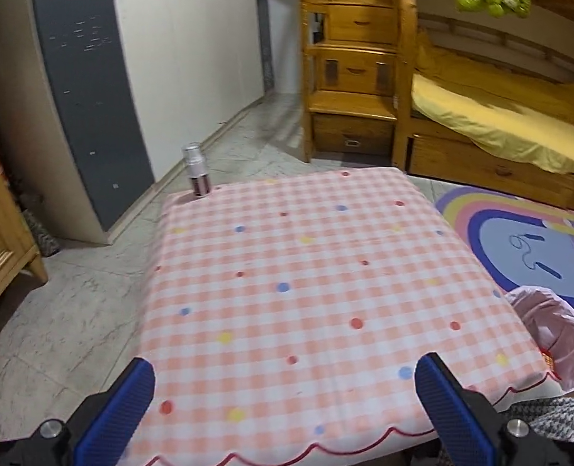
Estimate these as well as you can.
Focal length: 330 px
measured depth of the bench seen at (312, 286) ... 15 in
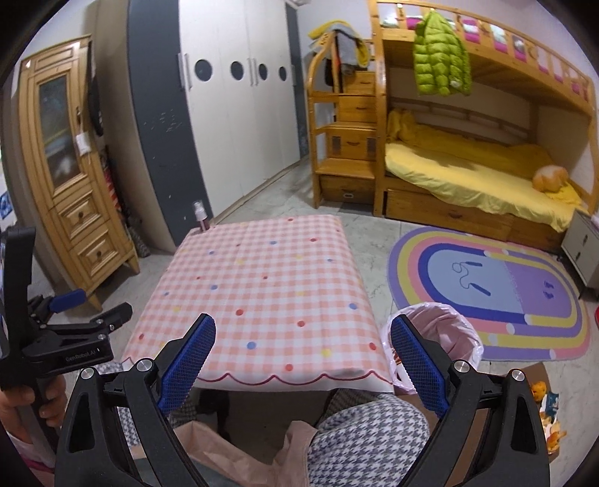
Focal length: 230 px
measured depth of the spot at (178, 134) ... 42 in
